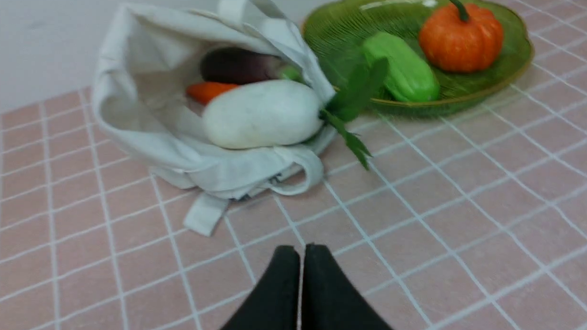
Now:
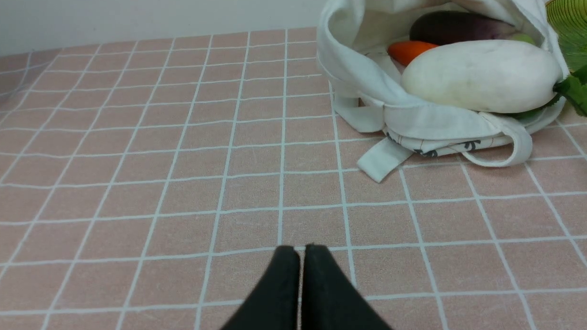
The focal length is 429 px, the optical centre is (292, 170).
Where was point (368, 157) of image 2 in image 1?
[193, 215]
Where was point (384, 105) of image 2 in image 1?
[185, 171]
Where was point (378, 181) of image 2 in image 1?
[207, 235]
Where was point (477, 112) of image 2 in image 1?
[270, 148]
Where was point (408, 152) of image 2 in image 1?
[227, 200]
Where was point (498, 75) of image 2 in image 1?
[275, 117]
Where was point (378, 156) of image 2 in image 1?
[201, 212]
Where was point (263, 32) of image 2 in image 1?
[58, 95]
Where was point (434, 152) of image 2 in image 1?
[246, 196]
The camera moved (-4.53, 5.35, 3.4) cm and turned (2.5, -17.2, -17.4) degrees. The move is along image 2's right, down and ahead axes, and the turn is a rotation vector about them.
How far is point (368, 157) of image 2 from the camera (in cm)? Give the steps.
Same point in image 1: (193, 215)
Lens distortion: small
Corrected for the turn = (193, 215) rotated by (-2.5, 17.2, 17.4) degrees = (310, 221)
Shift in y = 221 − 157 = 64 px
Pixels from centre = 221 − 170 = 51 px
Depth = (focal length × move down − pixels from centre × move ahead) / shift = (429 × 5.35 − 51 × 3.4) / 64 = (2295.15 − 173.4) / 64 = 2121.75 / 64 = 33.2 cm
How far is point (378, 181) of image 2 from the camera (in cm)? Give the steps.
Same point in image 1: (207, 235)
Lens distortion: small
Corrected for the turn = (207, 235) rotated by (-2.5, 17.2, 17.4) degrees = (317, 244)
Shift in y = 244 − 181 = 63 px
Pixels from centre = 244 − 170 = 74 px
Depth = (focal length × move down − pixels from centre × move ahead) / shift = (429 × 5.35 − 74 × 3.4) / 63 = (2295.15 − 251.6) / 63 = 2043.55 / 63 = 32.4 cm
